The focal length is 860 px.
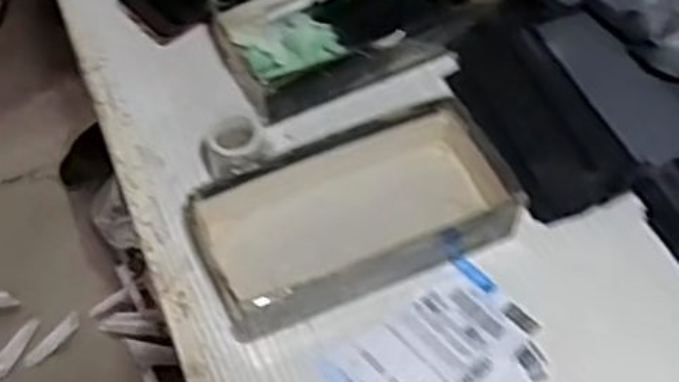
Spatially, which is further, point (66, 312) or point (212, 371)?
point (66, 312)

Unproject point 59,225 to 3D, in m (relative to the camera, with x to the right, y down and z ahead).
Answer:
(-0.514, 0.064, 1.537)

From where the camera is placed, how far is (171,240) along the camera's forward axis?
63.2cm

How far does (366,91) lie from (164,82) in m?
0.171

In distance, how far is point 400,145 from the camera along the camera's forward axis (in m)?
0.645

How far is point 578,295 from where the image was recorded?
60.9cm

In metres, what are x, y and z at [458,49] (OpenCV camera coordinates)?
(0.097, -0.118, 0.720)

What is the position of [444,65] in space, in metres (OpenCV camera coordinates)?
(0.086, -0.106, 0.724)

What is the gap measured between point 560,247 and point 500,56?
6.76 inches

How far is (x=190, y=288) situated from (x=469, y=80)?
28.2cm

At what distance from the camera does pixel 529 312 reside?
60.5 centimetres

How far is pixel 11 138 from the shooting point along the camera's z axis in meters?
1.633

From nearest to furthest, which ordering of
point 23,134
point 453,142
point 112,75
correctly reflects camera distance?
1. point 453,142
2. point 112,75
3. point 23,134

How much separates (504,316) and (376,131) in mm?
158

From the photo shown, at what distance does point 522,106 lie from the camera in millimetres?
694

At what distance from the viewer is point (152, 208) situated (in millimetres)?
644

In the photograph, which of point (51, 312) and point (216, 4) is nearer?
point (216, 4)

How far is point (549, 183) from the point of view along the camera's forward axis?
0.658m

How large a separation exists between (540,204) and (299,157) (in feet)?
0.595

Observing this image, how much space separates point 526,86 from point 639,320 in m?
0.202

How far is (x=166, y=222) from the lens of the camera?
0.639m

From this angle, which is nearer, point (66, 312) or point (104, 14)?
point (104, 14)

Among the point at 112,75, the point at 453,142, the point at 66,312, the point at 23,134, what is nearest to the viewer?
the point at 453,142
